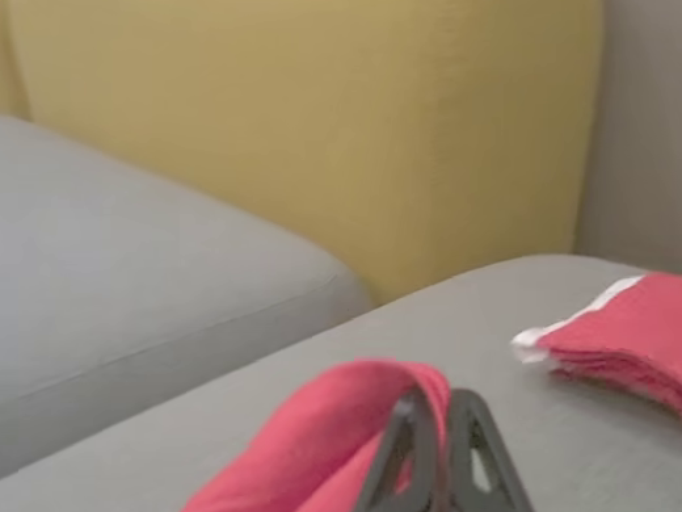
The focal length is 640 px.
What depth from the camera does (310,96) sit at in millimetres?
754

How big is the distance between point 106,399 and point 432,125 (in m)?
0.39

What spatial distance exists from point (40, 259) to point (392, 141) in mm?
346

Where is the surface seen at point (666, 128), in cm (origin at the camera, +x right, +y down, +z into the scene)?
(39.7, -15.9, 76.3)

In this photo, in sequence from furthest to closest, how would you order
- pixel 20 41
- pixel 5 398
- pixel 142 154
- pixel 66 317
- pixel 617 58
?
1. pixel 20 41
2. pixel 142 154
3. pixel 617 58
4. pixel 66 317
5. pixel 5 398

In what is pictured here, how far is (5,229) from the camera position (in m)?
0.68

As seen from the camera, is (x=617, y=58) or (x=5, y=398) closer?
(x=5, y=398)

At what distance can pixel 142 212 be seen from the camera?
0.74 meters

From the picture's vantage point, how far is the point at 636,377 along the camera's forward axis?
1.002 feet

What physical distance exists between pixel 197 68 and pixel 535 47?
0.46 meters

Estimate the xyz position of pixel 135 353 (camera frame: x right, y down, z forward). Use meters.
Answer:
(-0.157, 0.077, 0.517)

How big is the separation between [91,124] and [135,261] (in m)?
0.71

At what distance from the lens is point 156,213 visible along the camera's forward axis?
73.9cm

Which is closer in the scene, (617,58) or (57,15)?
(617,58)

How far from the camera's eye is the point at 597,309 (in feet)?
1.29

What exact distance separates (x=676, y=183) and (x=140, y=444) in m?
0.70

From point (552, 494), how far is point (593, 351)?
0.08m

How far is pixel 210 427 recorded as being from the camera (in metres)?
0.35

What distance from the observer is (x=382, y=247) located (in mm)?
726

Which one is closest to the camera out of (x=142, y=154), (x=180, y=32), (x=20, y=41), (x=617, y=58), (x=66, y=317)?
(x=66, y=317)

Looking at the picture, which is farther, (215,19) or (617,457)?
(215,19)

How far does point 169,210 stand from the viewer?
0.75 m

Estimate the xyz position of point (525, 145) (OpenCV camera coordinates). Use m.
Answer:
(0.203, -0.121, 0.708)
